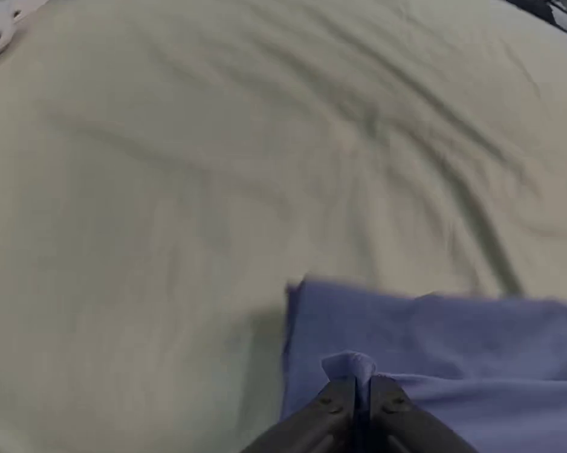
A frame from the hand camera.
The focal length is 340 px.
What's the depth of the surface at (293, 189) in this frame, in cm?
23.5cm
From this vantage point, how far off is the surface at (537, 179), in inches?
10.5in
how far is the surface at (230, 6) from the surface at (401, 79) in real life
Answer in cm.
25.8cm
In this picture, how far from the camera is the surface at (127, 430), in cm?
14.8cm
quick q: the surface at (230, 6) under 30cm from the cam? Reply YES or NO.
NO
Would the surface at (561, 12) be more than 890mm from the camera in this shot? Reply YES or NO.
YES
